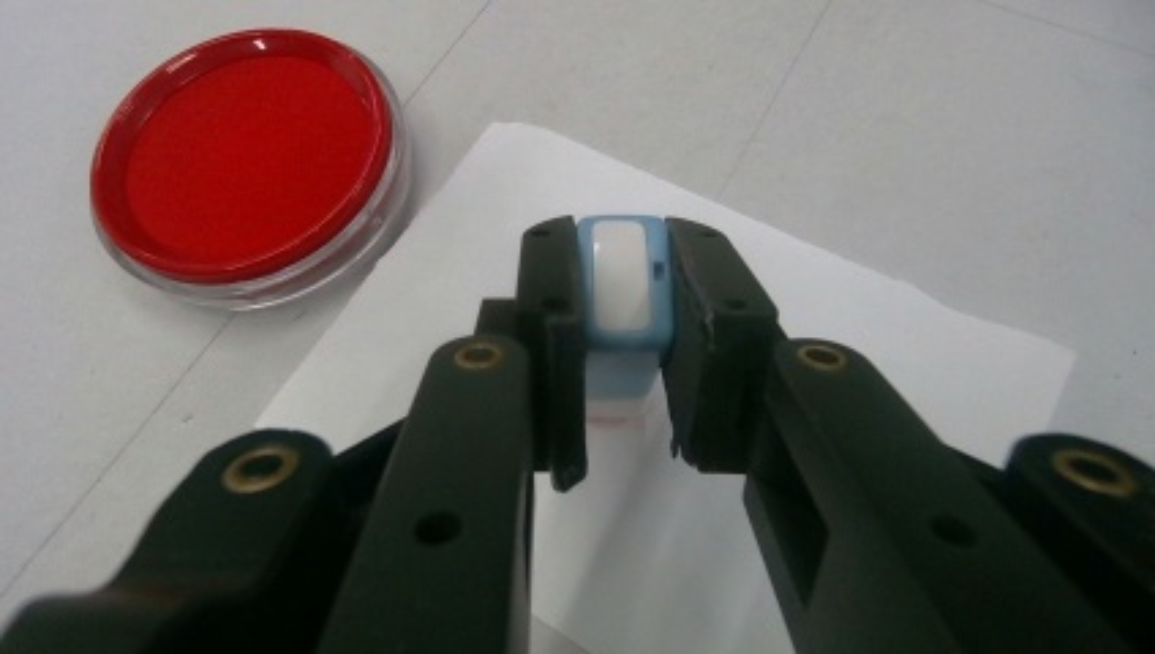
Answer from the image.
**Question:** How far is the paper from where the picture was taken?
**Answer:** 4.6 in

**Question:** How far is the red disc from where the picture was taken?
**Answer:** 5.9 in

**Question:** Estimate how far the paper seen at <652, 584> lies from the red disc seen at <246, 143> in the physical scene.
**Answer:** 5.6 in

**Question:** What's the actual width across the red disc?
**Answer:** 2.9 in

